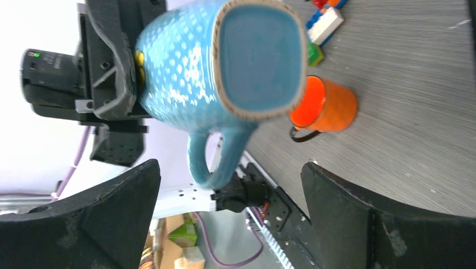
<question>how far in front of the tool tip is the orange cup at <324, 113>, along the approach
Tell me briefly.</question>
<answer>Estimated 188 millimeters.</answer>
<question>Give the straight-line distance between the light blue cup at <222, 49> and the tool tip. Tell me briefly.</question>
<answer>About 79 millimeters.</answer>
<question>How far do I shift left or right to line up with the orange cup at <324, 113>? Tell me briefly.</question>
<answer>Something like 143 millimeters to the right.</answer>
